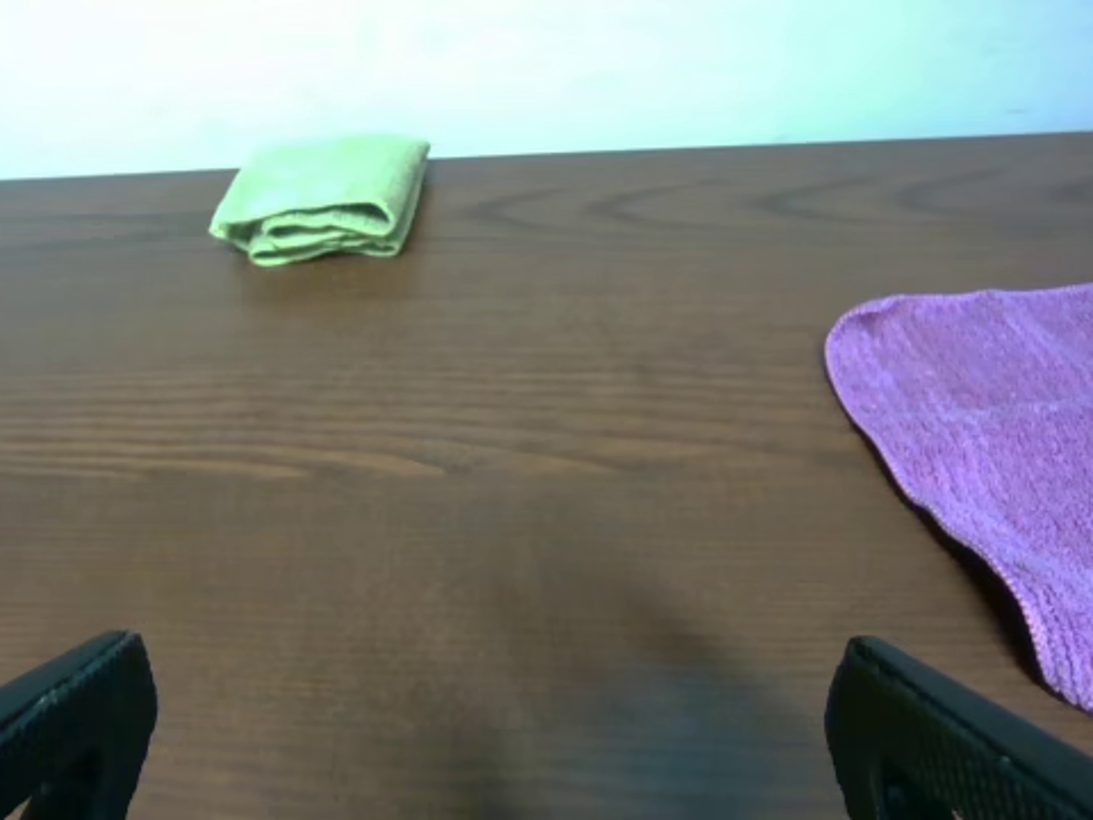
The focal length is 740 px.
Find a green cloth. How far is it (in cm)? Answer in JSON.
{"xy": [319, 201], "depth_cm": 45.2}
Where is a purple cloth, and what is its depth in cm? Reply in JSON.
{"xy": [1021, 397], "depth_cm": 34.1}
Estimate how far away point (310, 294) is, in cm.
45.0
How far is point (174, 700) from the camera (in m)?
0.254
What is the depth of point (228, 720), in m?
0.248
